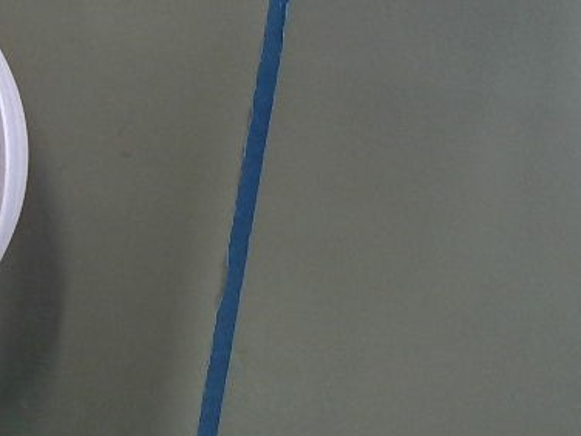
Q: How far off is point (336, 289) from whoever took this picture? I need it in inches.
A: 14.1 in
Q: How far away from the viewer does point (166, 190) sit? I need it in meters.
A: 0.353 m
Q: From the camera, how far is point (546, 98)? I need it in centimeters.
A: 34.5 cm
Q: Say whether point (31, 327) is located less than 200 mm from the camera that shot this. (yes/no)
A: no
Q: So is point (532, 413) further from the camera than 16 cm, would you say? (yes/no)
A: yes
